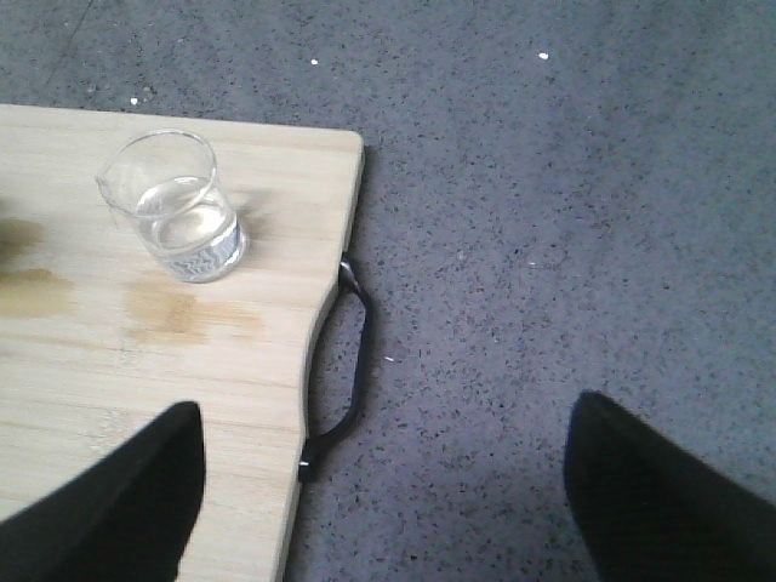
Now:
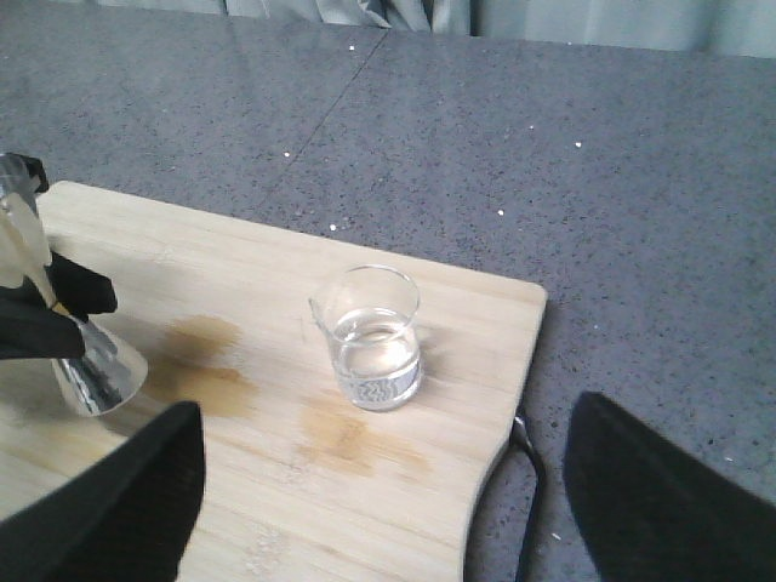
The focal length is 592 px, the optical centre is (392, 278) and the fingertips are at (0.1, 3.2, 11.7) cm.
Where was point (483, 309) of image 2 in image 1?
[301, 165]
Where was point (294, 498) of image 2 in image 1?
[130, 379]
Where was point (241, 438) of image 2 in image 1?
[65, 334]
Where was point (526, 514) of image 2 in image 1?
[358, 346]
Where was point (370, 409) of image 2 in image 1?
[197, 281]
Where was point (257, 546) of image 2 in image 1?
[100, 429]
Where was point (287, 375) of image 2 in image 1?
[104, 264]
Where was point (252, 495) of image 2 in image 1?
[86, 384]
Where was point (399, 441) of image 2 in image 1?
[230, 306]
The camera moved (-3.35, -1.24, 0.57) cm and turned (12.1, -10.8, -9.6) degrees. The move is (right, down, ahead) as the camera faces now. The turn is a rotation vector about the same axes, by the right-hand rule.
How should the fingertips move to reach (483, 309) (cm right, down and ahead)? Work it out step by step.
In image 1: (301, 165)
Lens distortion: small
Corrected for the turn = (301, 165) rotated by (-12.1, 10.8, 9.6) degrees = (423, 288)
Disparity in x = 423 − 483 = -60 px
Pixels from centre = 423 − 392 = 31 px
Depth = (focal length × move right − pixels from centre × move ahead) ÷ disparity = (592 × (-3.35) − 31 × 0.57) ÷ (-60) = (-1983.2 − 17.67) ÷ (-60) = -2000.87 ÷ (-60) = 33.3 cm
Right of the camera = (x − centre x) × depth ÷ focal length = (483 − 392) × 33.3 ÷ 592 = 5.1 cm
Down from the camera = (y − centre y) × depth ÷ focal length = (309 − 278) × 33.3 ÷ 592 = 1.7 cm
Offset = (right, down, depth) − fingertips = (5.1, 1.7, 33.3) − (0.1, 3.2, 11.7) = (5.0, -1.5, 21.6) cm
Would the fingertips close on that exact spot? no
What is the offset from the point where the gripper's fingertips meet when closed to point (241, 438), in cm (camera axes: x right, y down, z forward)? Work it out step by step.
In image 1: (65, 334)
Lens distortion: small
Corrected for the turn = (65, 334) rotated by (-12.1, 10.8, 9.6) degrees = (176, 410)
Disparity in x = 176 − 241 = -65 px
Pixels from centre = 176 − 392 = -216 px
Depth = (focal length × move right − pixels from centre × move ahead) ÷ disparity = (592 × (-3.35) − (-216) × 0.57) ÷ (-65) = (-1983.2 − (-123.12)) ÷ (-65) = -1860.08 ÷ (-65) = 28.6 cm
Right of the camera = (x − centre x) × depth ÷ focal length = (241 − 392) × 28.6 ÷ 592 = -7.3 cm
Down from the camera = (y − centre y) × depth ÷ focal length = (438 − 278) × 28.6 ÷ 592 = 7.7 cm
Offset = (right, down, depth) − fingertips = (-7.3, 7.7, 28.6) − (0.1, 3.2, 11.7) = (-7.4, 4.5, 16.9) cm
Would the fingertips close on that exact spot? no
